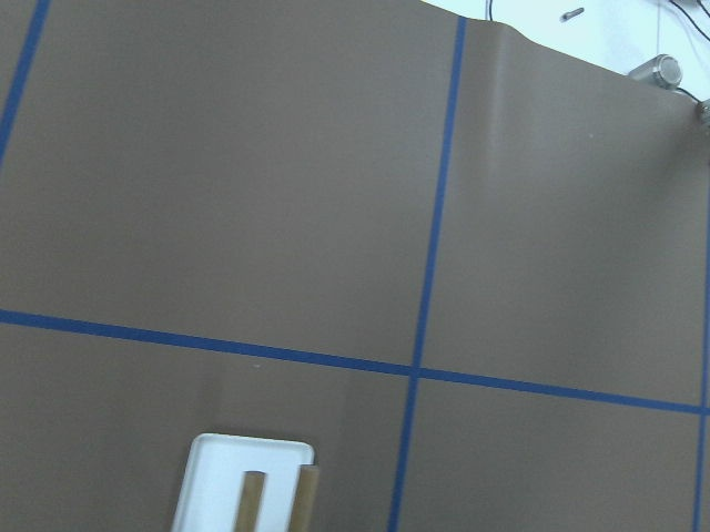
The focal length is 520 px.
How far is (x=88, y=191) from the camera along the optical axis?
43.9cm

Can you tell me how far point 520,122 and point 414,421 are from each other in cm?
36.6

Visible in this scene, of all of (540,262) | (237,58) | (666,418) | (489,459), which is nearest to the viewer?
(237,58)

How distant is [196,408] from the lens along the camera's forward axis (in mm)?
458

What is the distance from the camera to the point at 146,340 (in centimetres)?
44.8

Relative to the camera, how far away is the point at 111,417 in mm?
433

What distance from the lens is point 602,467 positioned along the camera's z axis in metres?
0.62

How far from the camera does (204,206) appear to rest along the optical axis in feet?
1.55

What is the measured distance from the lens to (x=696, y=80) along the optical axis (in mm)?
881

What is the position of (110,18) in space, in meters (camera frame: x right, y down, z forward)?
(-0.217, -0.222, 0.455)

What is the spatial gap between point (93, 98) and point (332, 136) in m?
0.22

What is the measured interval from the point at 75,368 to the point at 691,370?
730 mm

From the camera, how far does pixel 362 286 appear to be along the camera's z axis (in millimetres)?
524

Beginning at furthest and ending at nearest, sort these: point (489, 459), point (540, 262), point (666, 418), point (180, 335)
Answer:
1. point (666, 418)
2. point (540, 262)
3. point (489, 459)
4. point (180, 335)

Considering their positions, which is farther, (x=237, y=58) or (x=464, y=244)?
(x=464, y=244)

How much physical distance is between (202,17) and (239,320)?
28.8cm

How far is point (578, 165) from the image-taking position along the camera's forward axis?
638 mm

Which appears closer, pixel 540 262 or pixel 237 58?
pixel 237 58

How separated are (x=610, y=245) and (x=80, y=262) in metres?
0.59

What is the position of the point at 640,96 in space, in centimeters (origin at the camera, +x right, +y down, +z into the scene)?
(37.8, -22.9, 68.3)

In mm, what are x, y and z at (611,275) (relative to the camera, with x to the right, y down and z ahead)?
(321, 8, 646)

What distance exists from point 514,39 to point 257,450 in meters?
0.54

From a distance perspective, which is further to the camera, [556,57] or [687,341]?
[687,341]
